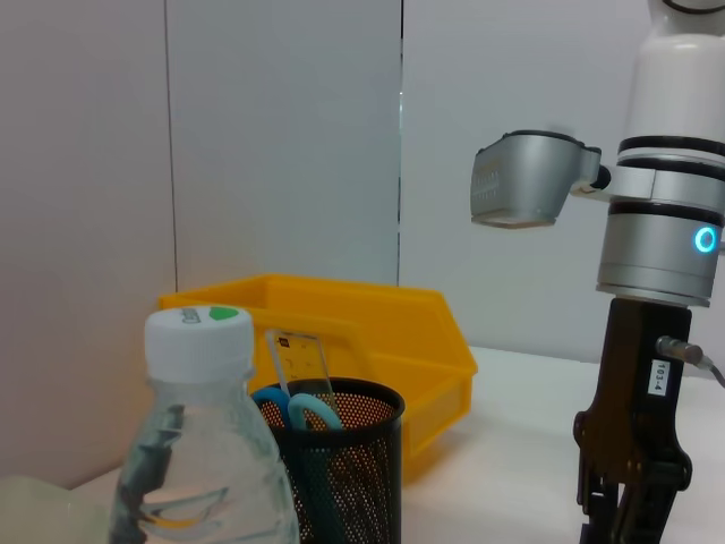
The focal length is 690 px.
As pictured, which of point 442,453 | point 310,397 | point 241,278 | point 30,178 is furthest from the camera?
point 241,278

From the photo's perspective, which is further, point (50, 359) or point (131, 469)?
point (50, 359)

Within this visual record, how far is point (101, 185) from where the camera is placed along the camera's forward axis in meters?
0.49

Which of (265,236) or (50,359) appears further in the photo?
(265,236)

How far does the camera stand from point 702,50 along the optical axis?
335 mm

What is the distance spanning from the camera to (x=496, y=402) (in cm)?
66.3

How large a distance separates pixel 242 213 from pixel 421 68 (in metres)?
0.36

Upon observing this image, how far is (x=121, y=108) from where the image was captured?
0.50 m

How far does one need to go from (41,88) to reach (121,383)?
216 mm

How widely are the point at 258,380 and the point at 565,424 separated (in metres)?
0.28

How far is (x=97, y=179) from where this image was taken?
0.49m

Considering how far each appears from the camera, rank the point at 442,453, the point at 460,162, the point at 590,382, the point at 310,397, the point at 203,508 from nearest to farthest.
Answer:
1. the point at 203,508
2. the point at 310,397
3. the point at 442,453
4. the point at 590,382
5. the point at 460,162

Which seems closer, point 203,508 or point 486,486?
point 203,508

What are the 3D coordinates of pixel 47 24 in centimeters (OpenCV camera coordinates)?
(-19.6, -16.0, 44.5)

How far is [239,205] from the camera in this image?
624 mm

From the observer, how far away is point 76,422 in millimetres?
489

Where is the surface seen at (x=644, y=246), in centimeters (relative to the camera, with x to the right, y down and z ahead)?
(14.0, -1.4, 33.7)

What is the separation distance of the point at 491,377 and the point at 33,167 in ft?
1.62

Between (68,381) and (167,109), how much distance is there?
8.58 inches

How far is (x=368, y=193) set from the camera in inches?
32.83

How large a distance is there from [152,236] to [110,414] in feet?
0.45

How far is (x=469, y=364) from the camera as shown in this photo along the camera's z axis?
563 mm

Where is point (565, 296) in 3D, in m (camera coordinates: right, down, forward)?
(0.252, 0.026, 0.826)
